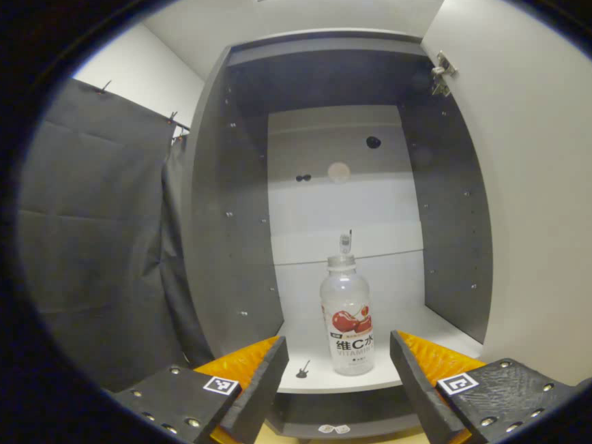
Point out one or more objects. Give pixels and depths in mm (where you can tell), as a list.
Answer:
- red fruit label (348,316): 271 mm
- grey cabinet (230,247)

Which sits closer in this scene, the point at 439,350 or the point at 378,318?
the point at 439,350

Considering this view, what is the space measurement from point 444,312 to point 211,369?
1.613 ft

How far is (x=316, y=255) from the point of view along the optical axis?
533mm

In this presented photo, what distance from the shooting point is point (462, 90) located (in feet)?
0.621

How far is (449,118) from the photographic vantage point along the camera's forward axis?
0.268 meters

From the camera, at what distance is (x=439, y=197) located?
1.213 feet

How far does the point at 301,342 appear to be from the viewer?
1.407ft

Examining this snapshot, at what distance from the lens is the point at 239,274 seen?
361 mm

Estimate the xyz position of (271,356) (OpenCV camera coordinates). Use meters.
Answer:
(-0.020, 0.092, 0.109)

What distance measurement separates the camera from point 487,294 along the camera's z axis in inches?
8.74

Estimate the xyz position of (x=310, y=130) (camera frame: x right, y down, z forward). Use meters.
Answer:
(0.030, -0.281, 0.546)

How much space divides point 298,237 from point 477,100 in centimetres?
49.4

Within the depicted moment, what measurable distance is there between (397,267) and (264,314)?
345 mm

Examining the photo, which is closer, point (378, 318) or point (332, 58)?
point (332, 58)

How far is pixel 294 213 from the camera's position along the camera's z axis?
0.545m

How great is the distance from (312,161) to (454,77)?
0.402m

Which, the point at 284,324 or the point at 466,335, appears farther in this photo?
the point at 284,324
